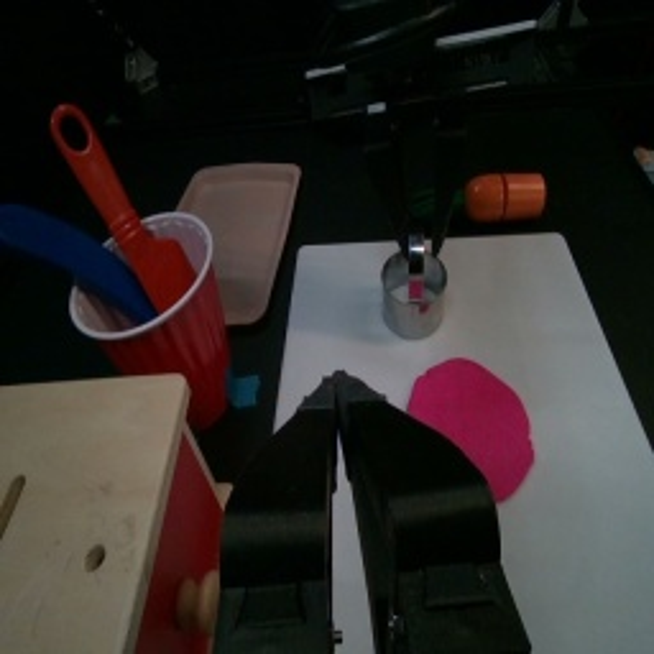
the orange toy @ (509, 197) depth value: 367 millimeters
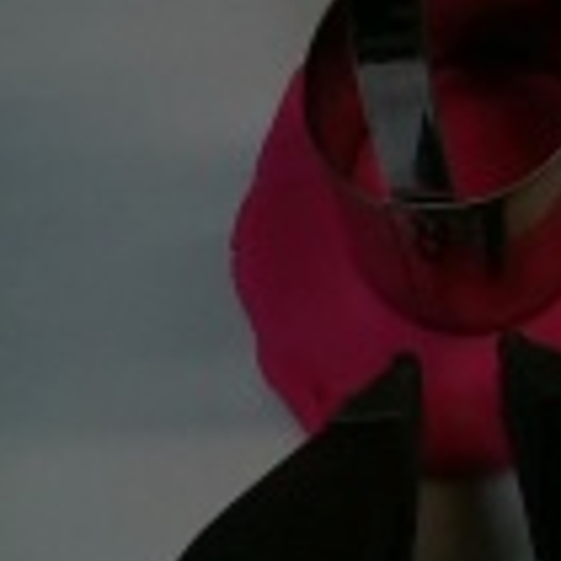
the spot at pixel (189, 232) depth value: 180 millimeters
